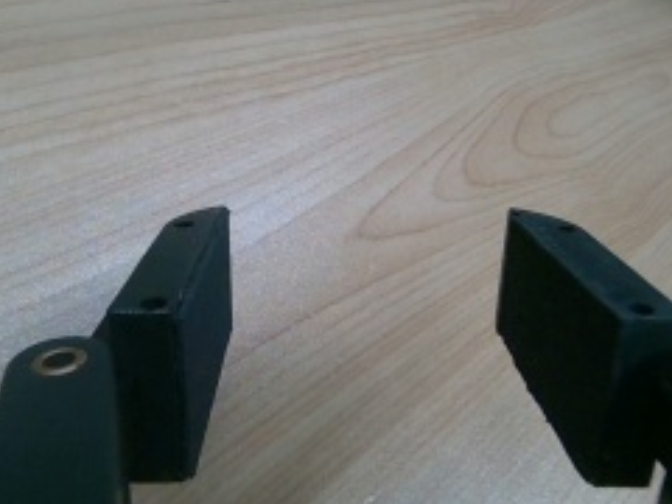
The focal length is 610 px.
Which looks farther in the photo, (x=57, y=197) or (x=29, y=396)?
(x=57, y=197)

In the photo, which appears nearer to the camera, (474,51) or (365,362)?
(365,362)

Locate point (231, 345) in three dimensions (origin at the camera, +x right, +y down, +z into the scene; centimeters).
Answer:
(-2.1, 1.9, 12.2)

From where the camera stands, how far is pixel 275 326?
0.422 ft

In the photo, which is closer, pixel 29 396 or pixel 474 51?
pixel 29 396

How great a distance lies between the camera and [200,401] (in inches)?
3.17

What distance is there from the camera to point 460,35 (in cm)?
22.6

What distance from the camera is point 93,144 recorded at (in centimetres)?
13.5

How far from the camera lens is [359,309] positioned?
14.0 centimetres

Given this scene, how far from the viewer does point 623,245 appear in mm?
192

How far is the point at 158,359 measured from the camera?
0.071 meters

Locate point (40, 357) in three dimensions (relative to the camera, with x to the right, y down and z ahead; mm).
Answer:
(-32, 11, 66)

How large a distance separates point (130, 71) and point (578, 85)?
0.172m

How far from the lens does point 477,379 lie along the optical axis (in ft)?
0.466

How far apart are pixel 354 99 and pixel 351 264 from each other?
6.0 cm

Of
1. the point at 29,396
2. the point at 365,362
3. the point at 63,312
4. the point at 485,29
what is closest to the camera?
the point at 29,396

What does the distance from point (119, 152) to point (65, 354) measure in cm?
8.0

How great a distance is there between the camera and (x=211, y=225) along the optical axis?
0.092 m

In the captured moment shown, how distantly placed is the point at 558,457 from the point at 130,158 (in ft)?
0.385

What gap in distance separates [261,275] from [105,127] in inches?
2.02

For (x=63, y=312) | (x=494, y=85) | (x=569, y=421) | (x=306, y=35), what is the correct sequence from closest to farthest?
(x=569, y=421) → (x=63, y=312) → (x=306, y=35) → (x=494, y=85)

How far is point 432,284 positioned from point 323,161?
43 millimetres

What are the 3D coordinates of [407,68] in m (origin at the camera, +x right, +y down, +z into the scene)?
(0.023, -0.061, 0.200)
